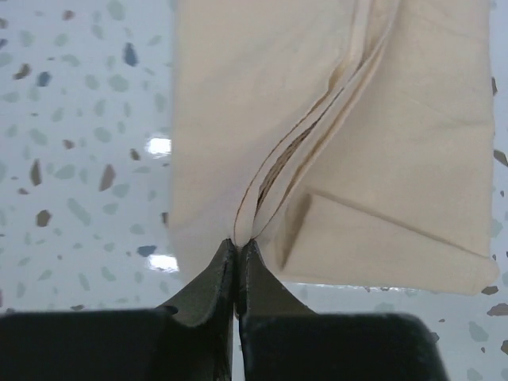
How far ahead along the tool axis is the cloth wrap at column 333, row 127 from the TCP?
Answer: 4.3 inches
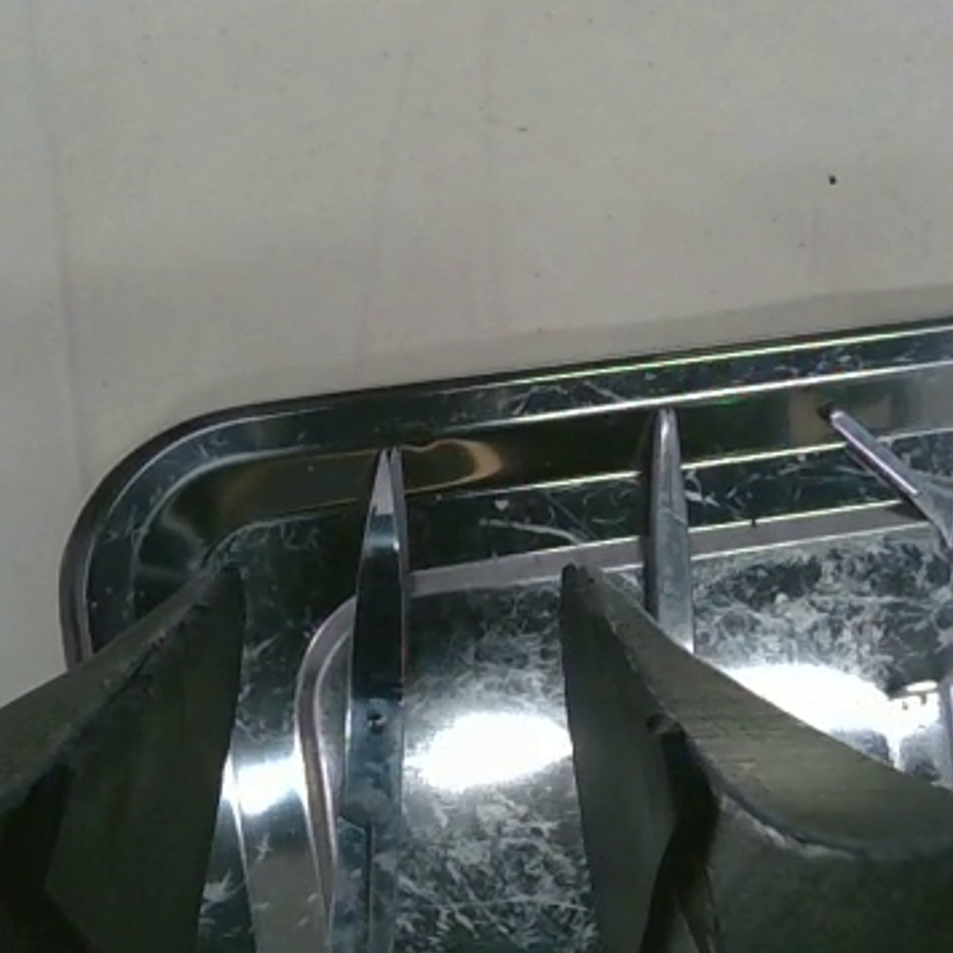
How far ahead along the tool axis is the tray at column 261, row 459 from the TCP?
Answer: 1.4 inches
